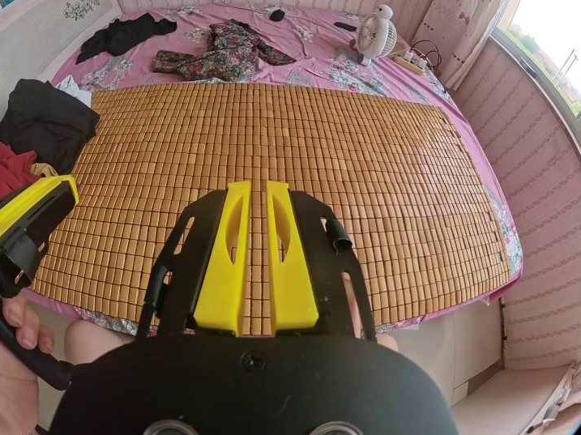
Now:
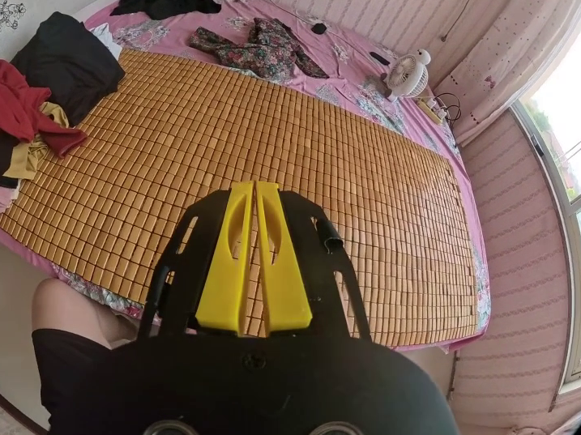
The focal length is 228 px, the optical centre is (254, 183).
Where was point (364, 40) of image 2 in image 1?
[326, 13]
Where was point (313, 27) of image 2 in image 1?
[271, 15]
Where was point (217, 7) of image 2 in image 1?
[173, 25]
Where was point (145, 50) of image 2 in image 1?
[114, 88]
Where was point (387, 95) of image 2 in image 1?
[361, 61]
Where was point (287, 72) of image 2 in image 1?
[252, 68]
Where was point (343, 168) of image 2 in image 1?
[327, 147]
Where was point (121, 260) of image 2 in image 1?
[132, 289]
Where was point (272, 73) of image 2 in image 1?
[237, 73]
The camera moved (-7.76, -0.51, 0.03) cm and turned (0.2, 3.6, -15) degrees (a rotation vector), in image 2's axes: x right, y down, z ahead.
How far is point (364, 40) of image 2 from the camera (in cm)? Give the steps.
Same point in image 1: (326, 13)
Lens distortion: too large to triangulate
Estimated depth ≈ 138.6 cm
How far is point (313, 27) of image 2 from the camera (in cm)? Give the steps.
Same point in image 1: (271, 15)
Lens distortion: too large to triangulate
Estimated depth ≈ 122.2 cm
